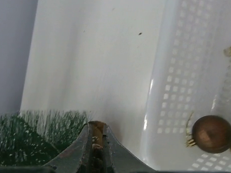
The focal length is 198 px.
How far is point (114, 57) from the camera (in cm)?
40.9
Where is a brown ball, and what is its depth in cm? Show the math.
Position in the image: (213, 131)
Edges: (213, 115), (213, 153)
Size in pixels = 153 − 115 = 38 px
Actual size ≈ 4.6 cm
Depth = focal length × actual size ÷ size in pixels = 198 × 4.6 ÷ 38 = 24.0 cm
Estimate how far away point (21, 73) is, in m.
0.766
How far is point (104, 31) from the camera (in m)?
0.429
